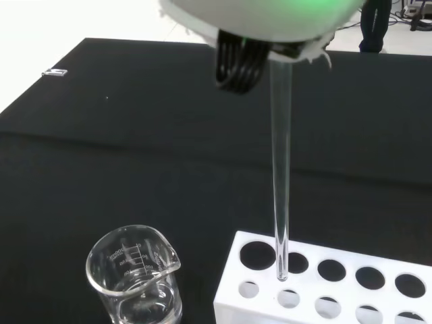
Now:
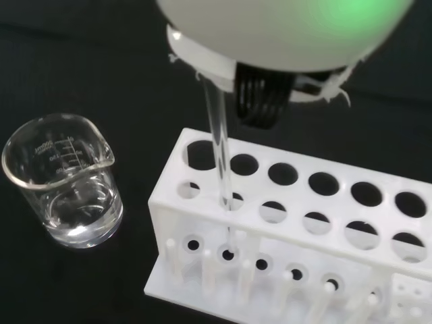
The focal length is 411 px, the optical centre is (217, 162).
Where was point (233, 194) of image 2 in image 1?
[290, 291]
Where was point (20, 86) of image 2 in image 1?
[83, 194]
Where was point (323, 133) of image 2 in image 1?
[359, 224]
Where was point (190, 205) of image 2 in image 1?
[252, 304]
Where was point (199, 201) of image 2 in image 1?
[259, 300]
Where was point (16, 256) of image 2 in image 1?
out of view
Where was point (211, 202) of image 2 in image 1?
[270, 300]
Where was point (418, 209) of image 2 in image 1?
out of view
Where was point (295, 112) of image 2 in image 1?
[330, 204]
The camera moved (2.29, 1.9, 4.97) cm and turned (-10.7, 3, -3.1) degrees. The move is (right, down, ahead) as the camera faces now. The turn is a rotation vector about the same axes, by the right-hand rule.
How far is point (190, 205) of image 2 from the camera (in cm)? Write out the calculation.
Same point in image 1: (252, 304)
Lens distortion: small
Corrected for the turn = (252, 304) rotated by (10.7, -3, 3.1) degrees = (224, 223)
Parallax in x = 224 - 190 = 34 px
Pixels from centre = 224 - 217 = 7 px
Depth = (focal length × move right - pixels from centre × move ahead) / parallax = (411 × 2.29 - 7 × 4.97) / 34 = (941.19 - 34.79) / 34 = 906.4 / 34 = 26.7 cm
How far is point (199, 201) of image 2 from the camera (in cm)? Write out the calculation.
Same point in image 1: (259, 300)
Lens distortion: small
Corrected for the turn = (259, 300) rotated by (10.7, -3, 3.1) degrees = (231, 220)
Parallax in x = 231 - 199 = 32 px
Pixels from centre = 231 - 217 = 14 px
Depth = (focal length × move right - pixels from centre × move ahead) / parallax = (411 × 2.29 - 14 × 4.97) / 32 = (941.19 - 69.58) / 32 = 871.61 / 32 = 27.2 cm
